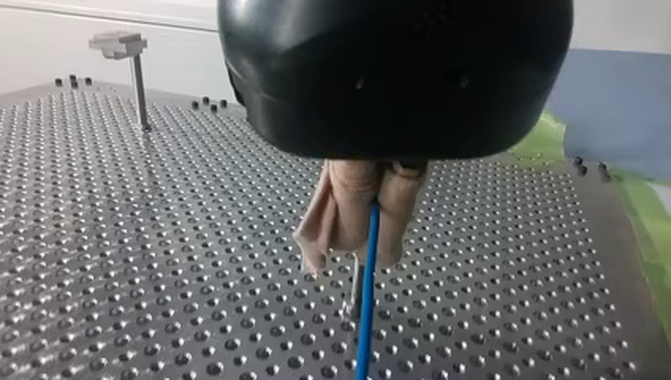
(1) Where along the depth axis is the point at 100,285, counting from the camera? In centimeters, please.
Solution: 32.5
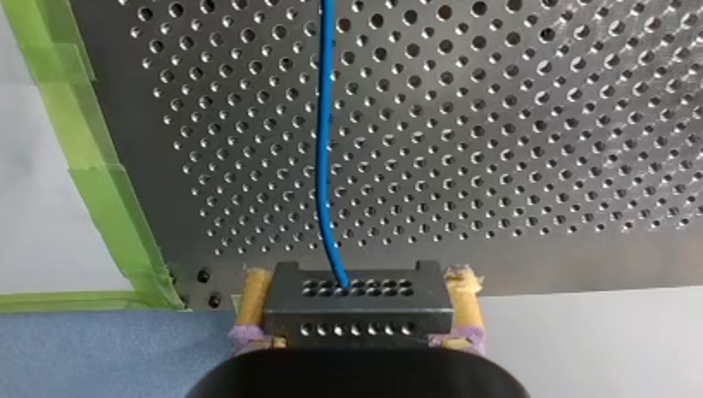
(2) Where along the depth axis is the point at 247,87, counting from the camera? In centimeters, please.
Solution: 34.2
